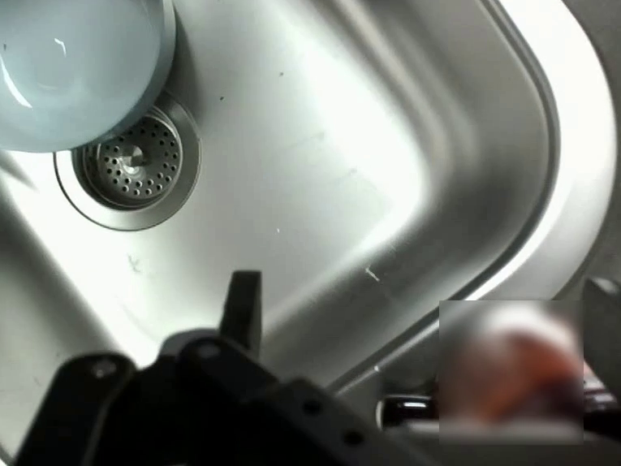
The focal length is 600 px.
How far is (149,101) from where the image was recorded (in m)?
0.419

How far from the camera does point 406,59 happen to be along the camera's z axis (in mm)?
414

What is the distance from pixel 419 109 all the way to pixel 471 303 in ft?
0.571

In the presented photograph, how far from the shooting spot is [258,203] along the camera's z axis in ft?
1.475

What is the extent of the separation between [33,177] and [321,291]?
0.245 m

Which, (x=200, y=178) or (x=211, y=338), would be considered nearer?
(x=211, y=338)

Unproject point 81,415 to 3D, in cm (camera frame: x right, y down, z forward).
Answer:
(-3.7, 2.9, 9.4)

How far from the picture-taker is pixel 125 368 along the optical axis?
0.108m

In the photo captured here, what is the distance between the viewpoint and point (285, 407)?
0.301 feet

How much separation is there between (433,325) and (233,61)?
26.0 centimetres

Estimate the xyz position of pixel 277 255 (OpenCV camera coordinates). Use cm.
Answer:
(-2.5, 1.7, 44.9)

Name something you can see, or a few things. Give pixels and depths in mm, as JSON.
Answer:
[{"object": "mug", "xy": [409, 411], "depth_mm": 276}, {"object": "pale bowl", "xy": [41, 45], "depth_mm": 459}, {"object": "drain", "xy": [135, 159], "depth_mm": 459}, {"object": "sink", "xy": [293, 151], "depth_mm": 443}]

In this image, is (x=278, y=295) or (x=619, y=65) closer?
(x=619, y=65)

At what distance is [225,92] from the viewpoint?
1.472 feet

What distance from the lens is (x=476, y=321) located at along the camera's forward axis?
0.904 feet

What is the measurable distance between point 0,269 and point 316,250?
0.243 m

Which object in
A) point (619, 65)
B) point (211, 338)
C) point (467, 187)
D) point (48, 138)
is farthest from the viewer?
point (48, 138)

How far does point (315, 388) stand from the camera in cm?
9.8
